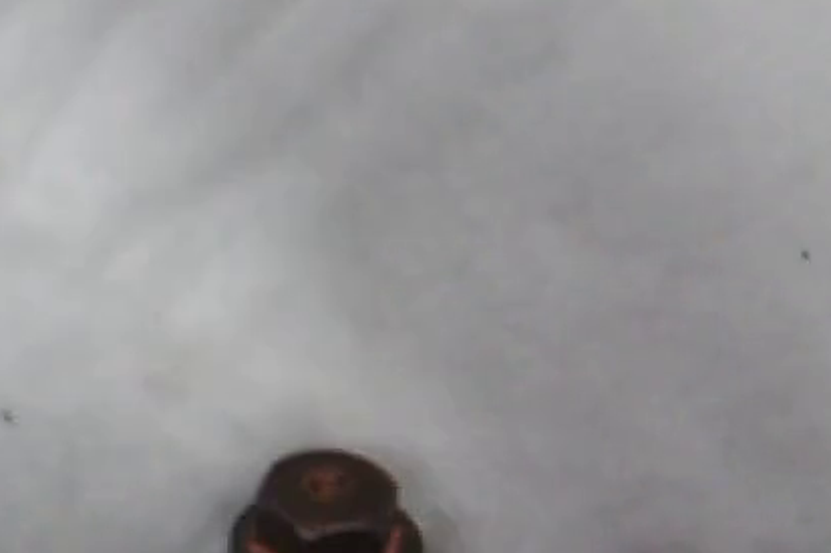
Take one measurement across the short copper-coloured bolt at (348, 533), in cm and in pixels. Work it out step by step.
Physical span ≈ 2.0 cm
Edge pixels: (232, 533), (419, 533)
Span in pixels = 419 − 232 = 187 px
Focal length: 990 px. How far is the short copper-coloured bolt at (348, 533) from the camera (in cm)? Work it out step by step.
Depth = focal length × physical span / span in pixels = 990 × 2.0 / 187 = 10.6 cm
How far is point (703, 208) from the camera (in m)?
0.11
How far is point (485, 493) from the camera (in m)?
0.12
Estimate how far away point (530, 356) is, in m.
0.12
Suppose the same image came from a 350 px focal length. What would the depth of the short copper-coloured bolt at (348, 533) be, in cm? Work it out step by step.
Depth = focal length × physical span / span in pixels = 350 × 2.0 / 187 = 3.7 cm
